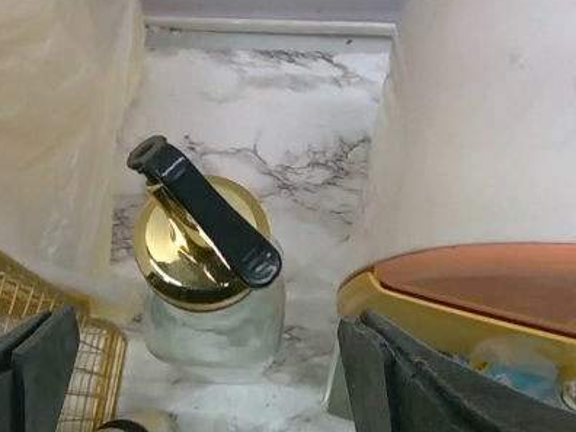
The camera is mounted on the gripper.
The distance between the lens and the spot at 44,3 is 0.210 m.
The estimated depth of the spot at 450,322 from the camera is 0.246 m.
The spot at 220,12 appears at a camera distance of 0.470 m.
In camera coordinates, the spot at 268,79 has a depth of 0.459 m.
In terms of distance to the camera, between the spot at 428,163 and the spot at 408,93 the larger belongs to the spot at 408,93.
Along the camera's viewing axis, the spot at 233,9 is 0.468 m out.
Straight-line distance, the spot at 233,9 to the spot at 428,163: 0.301 m.
